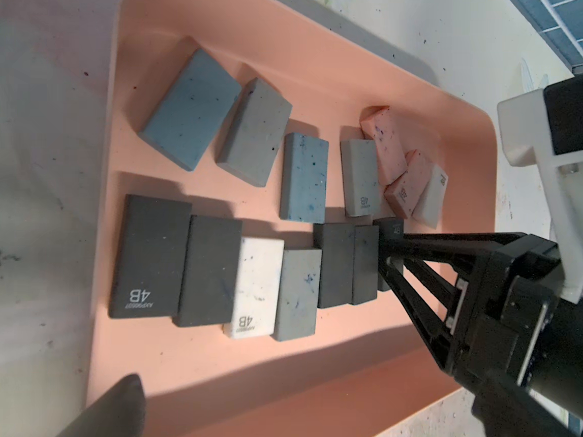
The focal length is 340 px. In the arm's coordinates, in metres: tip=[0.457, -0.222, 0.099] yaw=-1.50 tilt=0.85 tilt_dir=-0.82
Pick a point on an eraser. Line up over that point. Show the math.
Eraser: at (390, 226)
Where the gripper would land: (204, 312)
Gap right in the image: about 0.125 m
Gap up in the image: about 0.026 m
Image right, in the arm's axes = (cos(yaw), sin(yaw)) = (cos(-1.50), sin(-1.50)) = (0.071, -0.997)
Image up, in the arm's axes = (-sin(yaw), cos(yaw)) = (0.997, 0.071)
Move = gap right * image right + gap up * image up = 0.125 * (0.071, -0.997) + 0.026 * (0.997, 0.071) = (0.035, -0.123) m
Goal = tip + move = (0.457, -0.222) + (0.035, -0.123) = (0.492, -0.345) m
Length of the move = sqrt(0.035^2 + (-0.123)^2) = 0.128 m
Lined up before the move (within 0.02 m)? 0.128 >= 0.02, so no
